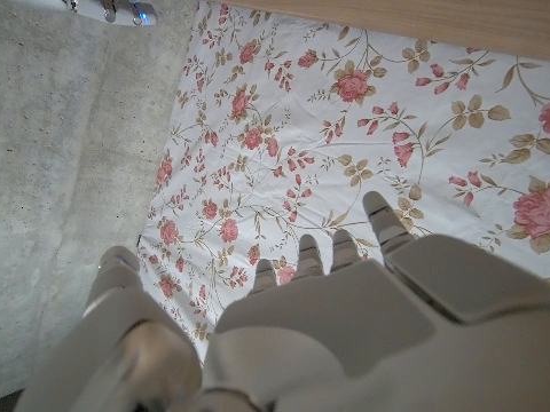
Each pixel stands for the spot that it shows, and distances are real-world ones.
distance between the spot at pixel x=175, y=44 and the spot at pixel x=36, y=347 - 123cm
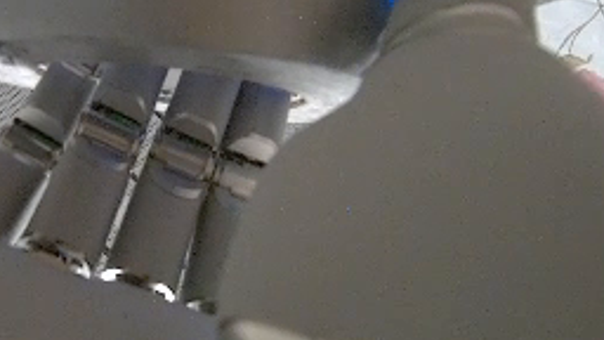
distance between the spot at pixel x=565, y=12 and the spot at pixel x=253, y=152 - 58cm
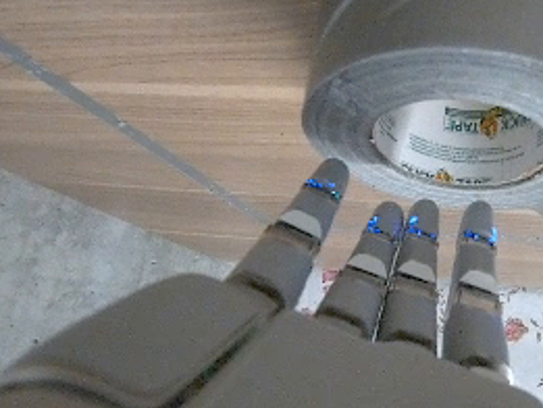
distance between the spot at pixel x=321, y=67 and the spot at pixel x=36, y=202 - 52cm
